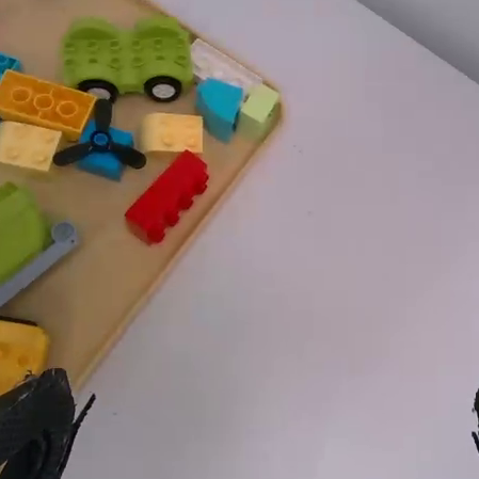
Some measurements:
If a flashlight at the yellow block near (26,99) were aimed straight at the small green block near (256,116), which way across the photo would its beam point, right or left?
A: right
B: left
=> A
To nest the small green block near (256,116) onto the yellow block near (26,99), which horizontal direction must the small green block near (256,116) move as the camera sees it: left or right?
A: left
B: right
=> A
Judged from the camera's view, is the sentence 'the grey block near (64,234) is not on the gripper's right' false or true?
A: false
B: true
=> B
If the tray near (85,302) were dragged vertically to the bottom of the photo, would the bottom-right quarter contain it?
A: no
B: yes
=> A
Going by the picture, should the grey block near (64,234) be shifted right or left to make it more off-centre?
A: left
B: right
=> A
